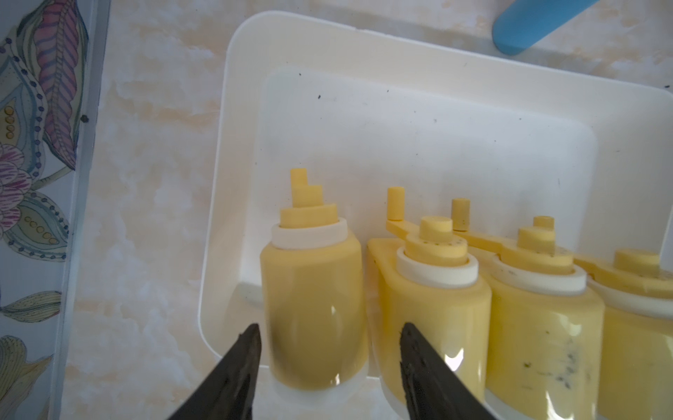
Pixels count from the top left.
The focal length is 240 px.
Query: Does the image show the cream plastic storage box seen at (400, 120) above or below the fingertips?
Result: above
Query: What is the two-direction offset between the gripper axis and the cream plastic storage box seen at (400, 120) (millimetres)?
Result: 48 right, 62 up
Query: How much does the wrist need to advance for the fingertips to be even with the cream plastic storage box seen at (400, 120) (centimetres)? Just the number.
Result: 11.4
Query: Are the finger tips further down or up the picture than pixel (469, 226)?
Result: down
